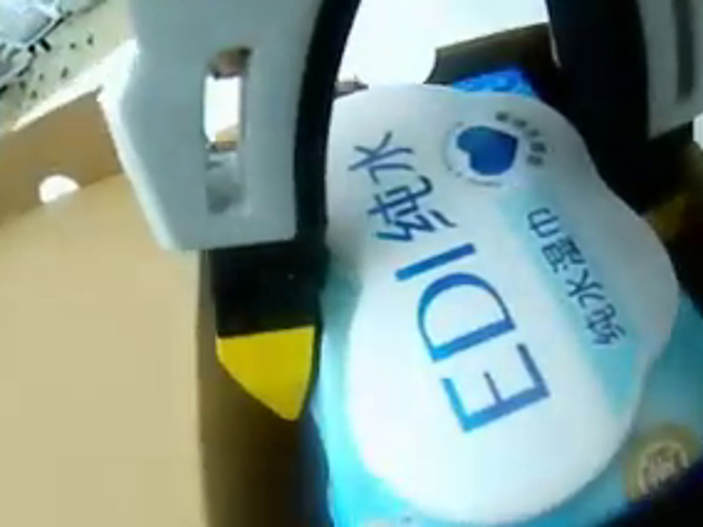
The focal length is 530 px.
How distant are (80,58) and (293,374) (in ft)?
11.253

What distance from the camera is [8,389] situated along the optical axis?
15.3cm

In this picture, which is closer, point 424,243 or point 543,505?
point 543,505

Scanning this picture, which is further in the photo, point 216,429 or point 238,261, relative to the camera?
point 216,429

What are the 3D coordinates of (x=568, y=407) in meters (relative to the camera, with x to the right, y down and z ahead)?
(0.034, 0.022, 0.073)

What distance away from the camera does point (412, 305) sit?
8.7cm

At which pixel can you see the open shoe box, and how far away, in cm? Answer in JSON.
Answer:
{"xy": [53, 463], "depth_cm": 13.4}

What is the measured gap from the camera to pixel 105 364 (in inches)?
5.89

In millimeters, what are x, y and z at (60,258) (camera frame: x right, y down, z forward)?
(-115, -6, 182)

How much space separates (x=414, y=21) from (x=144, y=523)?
1.177 feet

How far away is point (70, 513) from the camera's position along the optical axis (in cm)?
12.4

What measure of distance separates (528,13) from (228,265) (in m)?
0.329

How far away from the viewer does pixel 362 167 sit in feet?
0.338

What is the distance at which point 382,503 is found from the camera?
0.079 meters

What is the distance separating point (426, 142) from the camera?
102 mm

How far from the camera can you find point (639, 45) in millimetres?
71

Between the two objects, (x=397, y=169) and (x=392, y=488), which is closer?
(x=392, y=488)

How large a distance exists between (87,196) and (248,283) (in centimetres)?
15.3
